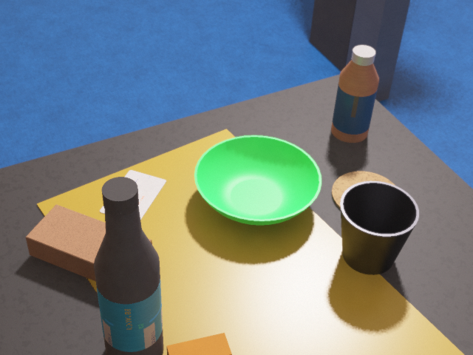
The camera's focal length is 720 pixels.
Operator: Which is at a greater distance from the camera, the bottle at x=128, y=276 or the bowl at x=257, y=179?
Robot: bowl
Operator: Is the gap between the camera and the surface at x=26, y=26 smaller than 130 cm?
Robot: no
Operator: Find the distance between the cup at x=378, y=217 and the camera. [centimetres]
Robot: 87.1
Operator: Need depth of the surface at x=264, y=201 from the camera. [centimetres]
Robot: 92.5
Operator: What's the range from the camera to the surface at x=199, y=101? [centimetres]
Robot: 218.8
